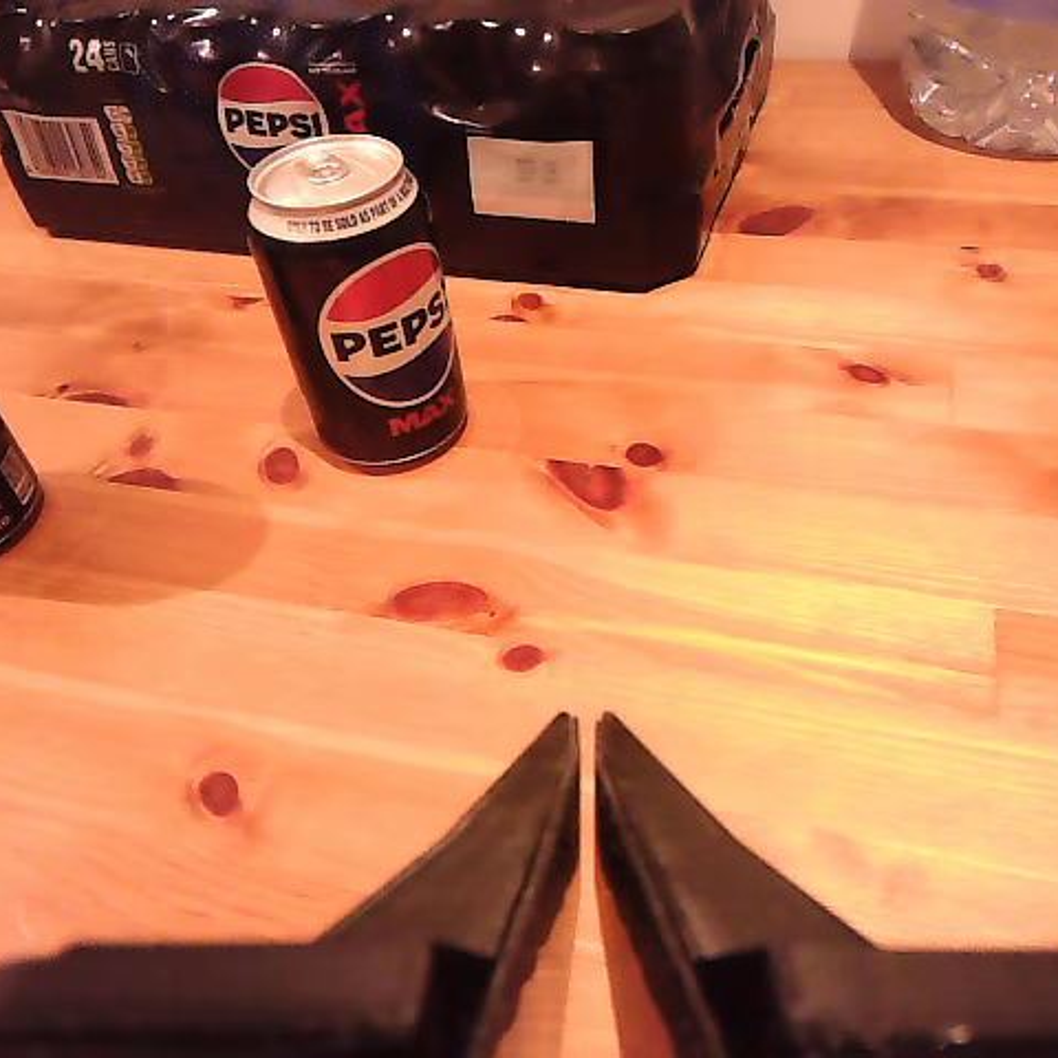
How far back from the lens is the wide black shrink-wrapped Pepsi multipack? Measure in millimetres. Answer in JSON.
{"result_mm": 435}
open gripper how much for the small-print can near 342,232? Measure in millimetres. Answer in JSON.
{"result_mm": 62}
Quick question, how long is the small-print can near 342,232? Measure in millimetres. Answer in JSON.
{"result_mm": 123}
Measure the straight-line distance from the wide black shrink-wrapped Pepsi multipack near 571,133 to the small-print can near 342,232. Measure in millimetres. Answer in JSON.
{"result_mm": 148}
